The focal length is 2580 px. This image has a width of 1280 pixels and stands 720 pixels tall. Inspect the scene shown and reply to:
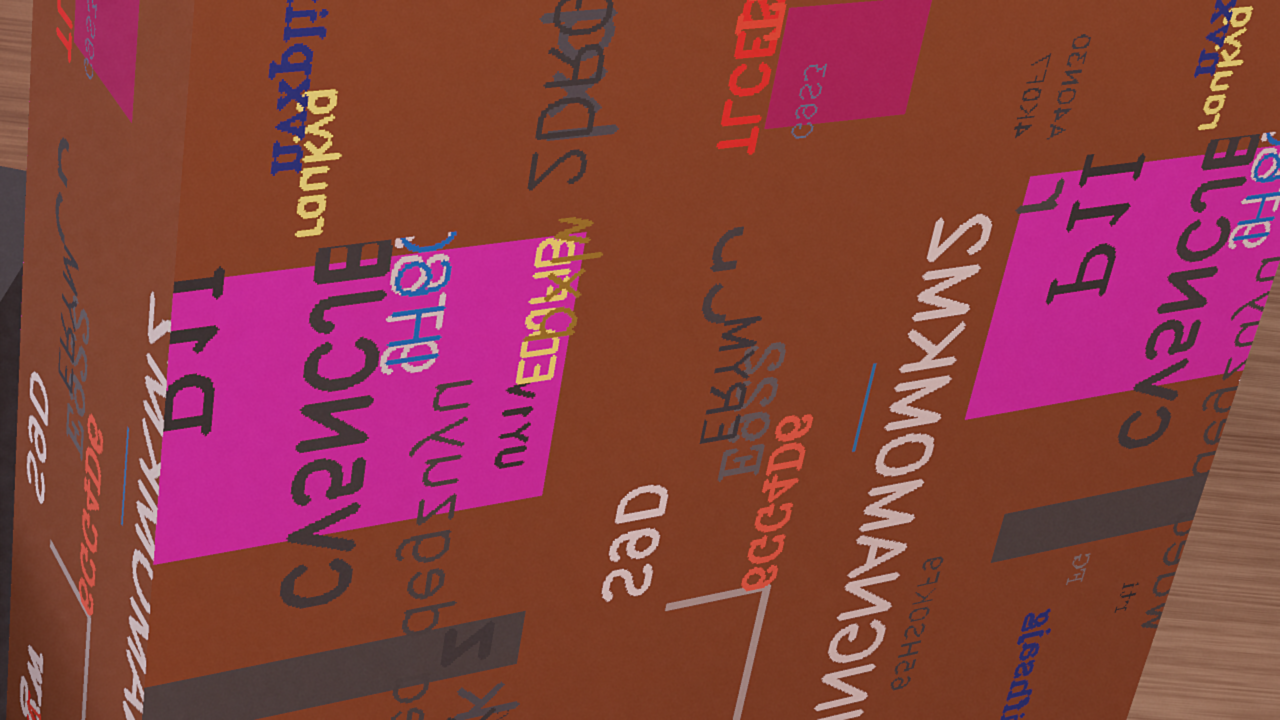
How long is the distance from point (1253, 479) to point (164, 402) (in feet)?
5.28

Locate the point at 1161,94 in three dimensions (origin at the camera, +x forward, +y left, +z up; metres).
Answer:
(0.367, -0.074, 0.038)

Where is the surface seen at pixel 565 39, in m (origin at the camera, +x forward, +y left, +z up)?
(0.312, 0.009, 0.039)

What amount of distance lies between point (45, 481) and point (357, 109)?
9.2 centimetres

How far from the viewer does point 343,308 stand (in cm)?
31.8

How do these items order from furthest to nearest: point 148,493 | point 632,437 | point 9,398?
point 9,398 > point 632,437 > point 148,493

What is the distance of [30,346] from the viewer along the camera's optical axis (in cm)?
36.1

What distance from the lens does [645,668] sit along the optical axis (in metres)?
0.38

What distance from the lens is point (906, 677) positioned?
0.41 m

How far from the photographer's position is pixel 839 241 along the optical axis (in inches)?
13.88

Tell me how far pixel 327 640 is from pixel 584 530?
3.9cm

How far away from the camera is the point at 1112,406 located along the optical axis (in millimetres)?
401

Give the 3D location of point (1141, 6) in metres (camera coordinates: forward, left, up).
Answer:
(0.356, -0.069, 0.049)

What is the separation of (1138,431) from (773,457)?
7.1cm

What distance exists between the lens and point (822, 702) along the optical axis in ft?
1.33

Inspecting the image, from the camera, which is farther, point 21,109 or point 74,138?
point 21,109

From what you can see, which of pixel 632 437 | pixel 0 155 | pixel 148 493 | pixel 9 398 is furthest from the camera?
pixel 0 155

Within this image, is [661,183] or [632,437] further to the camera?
[632,437]

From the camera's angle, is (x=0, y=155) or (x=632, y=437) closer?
(x=632, y=437)

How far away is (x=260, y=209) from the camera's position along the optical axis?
0.30 m

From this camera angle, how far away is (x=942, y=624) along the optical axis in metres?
0.41

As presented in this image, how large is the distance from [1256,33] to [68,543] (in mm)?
183

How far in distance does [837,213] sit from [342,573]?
0.270 ft
